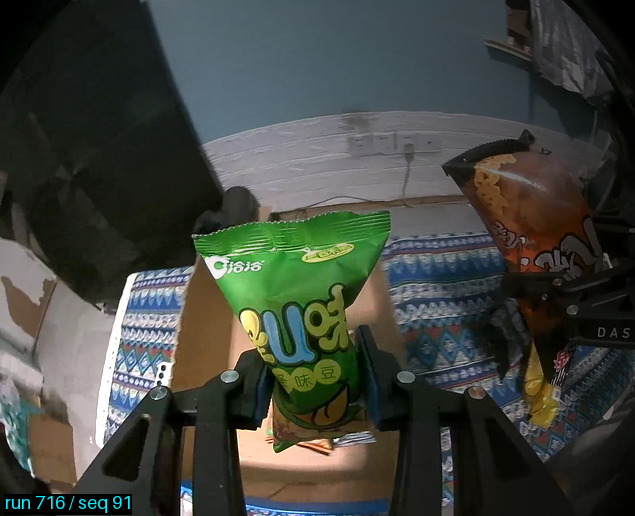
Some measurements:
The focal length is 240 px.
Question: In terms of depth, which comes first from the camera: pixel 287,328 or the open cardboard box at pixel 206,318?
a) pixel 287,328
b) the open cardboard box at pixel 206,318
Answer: a

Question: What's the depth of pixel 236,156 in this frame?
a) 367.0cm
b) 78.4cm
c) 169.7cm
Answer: b

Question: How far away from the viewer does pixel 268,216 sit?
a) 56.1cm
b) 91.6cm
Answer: b

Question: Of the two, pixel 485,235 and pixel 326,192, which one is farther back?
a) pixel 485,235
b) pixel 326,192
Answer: b

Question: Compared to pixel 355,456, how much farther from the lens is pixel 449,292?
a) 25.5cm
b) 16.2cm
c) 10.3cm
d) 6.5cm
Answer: c

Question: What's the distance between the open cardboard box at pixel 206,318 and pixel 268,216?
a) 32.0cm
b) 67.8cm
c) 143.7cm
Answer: b

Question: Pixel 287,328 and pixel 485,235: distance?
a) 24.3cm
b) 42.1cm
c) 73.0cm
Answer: b

